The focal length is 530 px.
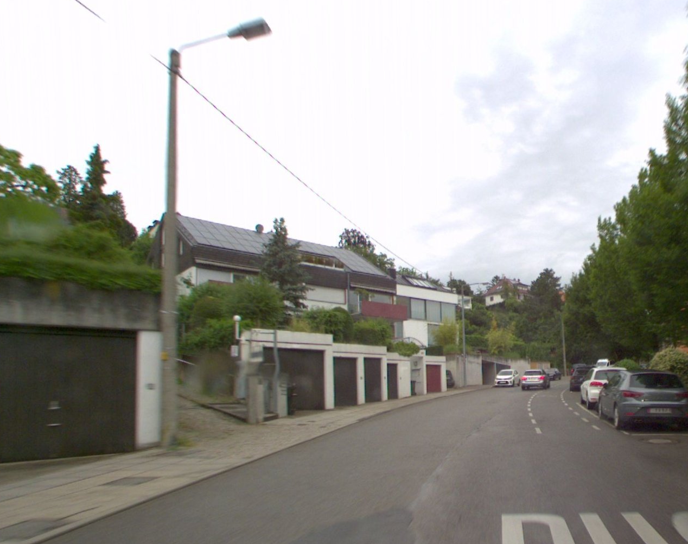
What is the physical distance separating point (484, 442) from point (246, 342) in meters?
11.1

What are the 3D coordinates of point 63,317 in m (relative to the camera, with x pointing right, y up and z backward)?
(-4.76, -0.92, -11.25)

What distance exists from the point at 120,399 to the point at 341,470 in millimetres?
5424

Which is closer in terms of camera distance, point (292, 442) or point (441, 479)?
point (441, 479)

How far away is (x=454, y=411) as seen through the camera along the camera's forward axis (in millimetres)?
17863

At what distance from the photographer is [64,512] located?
629 cm

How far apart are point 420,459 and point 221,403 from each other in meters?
11.4

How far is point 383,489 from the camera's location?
6.53 m

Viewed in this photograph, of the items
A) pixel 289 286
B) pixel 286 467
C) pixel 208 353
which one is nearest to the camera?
pixel 286 467

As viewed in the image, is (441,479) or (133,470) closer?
(441,479)

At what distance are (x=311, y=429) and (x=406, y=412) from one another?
16.4ft

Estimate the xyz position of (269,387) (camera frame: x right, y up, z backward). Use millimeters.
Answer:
(-2073, -3451, -16691)

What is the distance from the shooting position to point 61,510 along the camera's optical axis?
21.0 ft

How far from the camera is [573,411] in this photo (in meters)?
15.9

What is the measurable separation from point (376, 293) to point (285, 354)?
83.0 ft

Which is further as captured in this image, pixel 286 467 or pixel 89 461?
pixel 89 461

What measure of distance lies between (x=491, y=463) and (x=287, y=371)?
43.9ft

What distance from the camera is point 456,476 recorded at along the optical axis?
22.4 ft

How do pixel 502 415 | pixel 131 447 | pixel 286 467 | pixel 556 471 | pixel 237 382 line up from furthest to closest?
pixel 237 382, pixel 502 415, pixel 131 447, pixel 286 467, pixel 556 471

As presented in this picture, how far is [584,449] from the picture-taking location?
8.48 meters

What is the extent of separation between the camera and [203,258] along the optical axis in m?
38.6

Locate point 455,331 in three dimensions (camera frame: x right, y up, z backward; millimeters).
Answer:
(10097, -5147, -47345)

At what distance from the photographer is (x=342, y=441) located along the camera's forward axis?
11.1m
